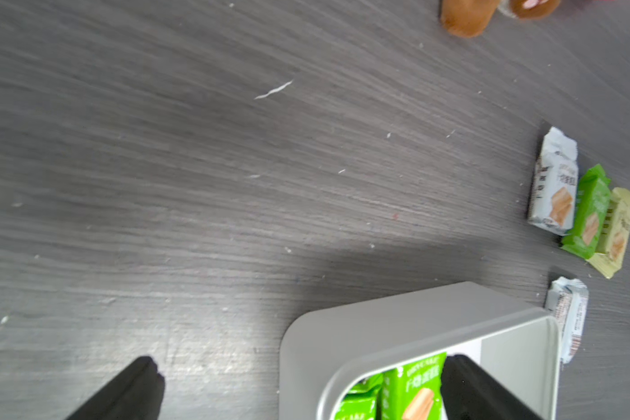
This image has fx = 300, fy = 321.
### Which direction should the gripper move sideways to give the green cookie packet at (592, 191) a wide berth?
Left

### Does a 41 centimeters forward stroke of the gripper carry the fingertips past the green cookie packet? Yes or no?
Yes

